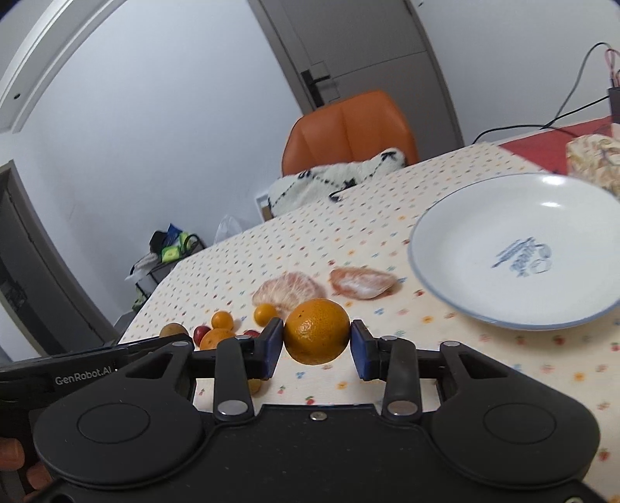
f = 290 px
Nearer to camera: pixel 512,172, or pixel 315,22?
Pixel 512,172
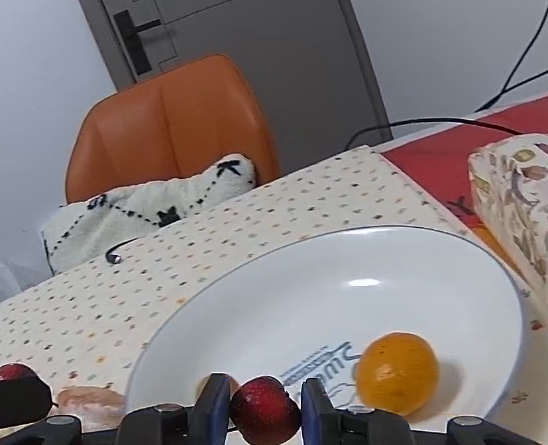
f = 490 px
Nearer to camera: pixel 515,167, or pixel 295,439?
Pixel 295,439
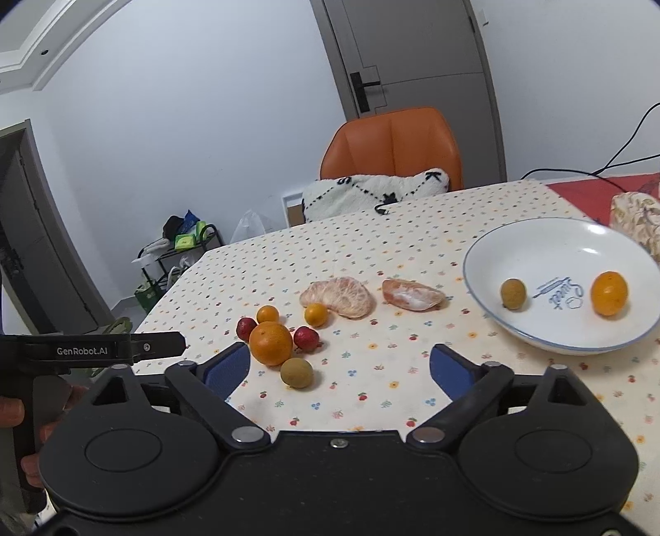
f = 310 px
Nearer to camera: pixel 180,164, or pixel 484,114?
Pixel 484,114
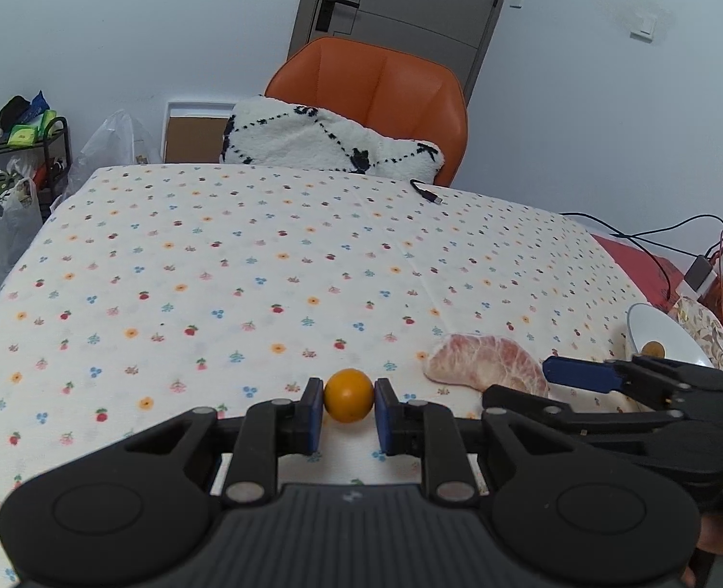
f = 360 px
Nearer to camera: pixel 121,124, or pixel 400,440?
Pixel 400,440
